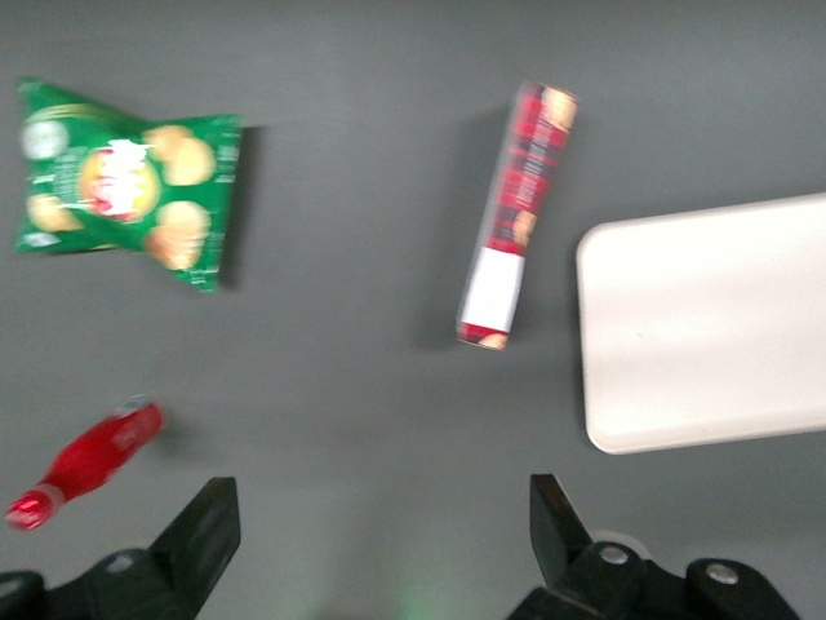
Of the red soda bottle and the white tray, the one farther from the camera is the white tray.
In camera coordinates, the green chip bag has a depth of 0.447 metres.
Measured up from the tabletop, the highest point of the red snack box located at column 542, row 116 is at 0.095 metres.
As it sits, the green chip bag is 0.079 metres tall.
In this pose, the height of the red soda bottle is 0.185 metres.
